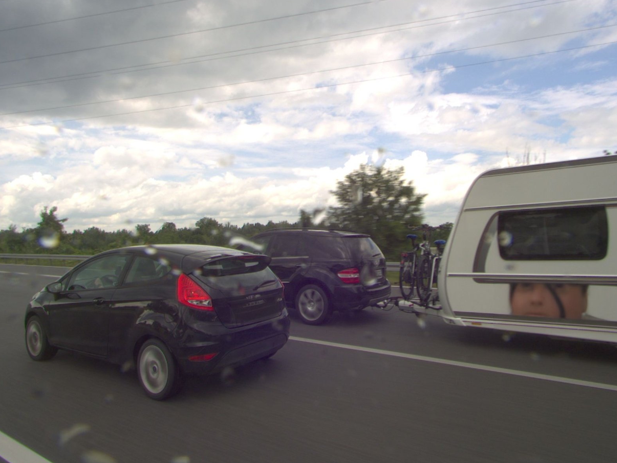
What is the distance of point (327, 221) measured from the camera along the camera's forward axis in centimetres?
1986

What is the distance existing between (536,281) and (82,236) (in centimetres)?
5138

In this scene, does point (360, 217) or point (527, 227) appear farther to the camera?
point (360, 217)

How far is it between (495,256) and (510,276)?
336mm

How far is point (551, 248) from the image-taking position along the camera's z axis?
4.86m

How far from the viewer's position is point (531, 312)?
4.93 metres

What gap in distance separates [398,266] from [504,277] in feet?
5.52

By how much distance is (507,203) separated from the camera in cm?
504

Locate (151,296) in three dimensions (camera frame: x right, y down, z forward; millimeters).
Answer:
(-1562, 628, 3892)

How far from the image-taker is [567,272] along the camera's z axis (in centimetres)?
476

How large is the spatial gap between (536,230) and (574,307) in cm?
101

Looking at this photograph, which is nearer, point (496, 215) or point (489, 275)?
point (496, 215)

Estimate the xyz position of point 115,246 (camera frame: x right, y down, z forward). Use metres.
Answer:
(-16.75, 1.30, 34.04)

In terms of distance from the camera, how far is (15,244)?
46.6m

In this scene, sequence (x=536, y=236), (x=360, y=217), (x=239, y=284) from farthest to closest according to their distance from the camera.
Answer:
(x=360, y=217)
(x=536, y=236)
(x=239, y=284)

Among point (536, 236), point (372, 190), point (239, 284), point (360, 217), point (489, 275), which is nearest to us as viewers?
point (239, 284)

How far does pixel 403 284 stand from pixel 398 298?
0.98 ft

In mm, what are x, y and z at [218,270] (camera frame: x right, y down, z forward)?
(-926, 382, 4012)

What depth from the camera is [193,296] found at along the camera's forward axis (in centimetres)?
353

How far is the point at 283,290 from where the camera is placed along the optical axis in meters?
3.13

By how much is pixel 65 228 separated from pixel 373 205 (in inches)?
1656

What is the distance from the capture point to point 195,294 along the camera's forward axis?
144 inches

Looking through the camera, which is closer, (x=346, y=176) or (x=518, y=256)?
(x=518, y=256)
